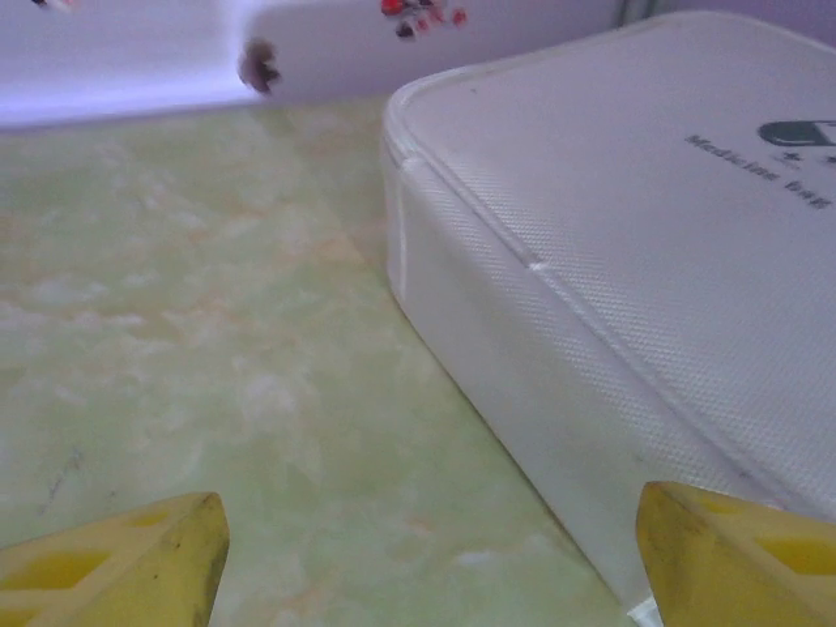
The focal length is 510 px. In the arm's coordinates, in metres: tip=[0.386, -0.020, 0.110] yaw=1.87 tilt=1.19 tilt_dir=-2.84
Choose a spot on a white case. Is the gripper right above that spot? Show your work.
White case: pixel (627, 261)
Where the gripper would land: below the picture
Gap right in the picture ≈ 0.058 m
Gap up in the picture ≈ 0.073 m
Picture right, in the arm's axes = (cos(yaw), sin(yaw)) = (cos(1.87), sin(1.87)) = (-0.295, 0.956)
Picture up, in the arm's axes = (-sin(yaw), cos(yaw)) = (-0.956, -0.295)
Move = gap right × picture right + gap up × picture up = 0.058 × (-0.295, 0.956) + 0.073 × (-0.956, -0.295) = (-0.087, 0.034) m
Target = tip + move = (0.386, -0.020) + (-0.087, 0.034) = (0.299, 0.014) m
Distance to move = √((-0.087)² + 0.034²) = 0.093 m
Lined up (within 0.02 m)? 0.093 ≥ 0.02, so no
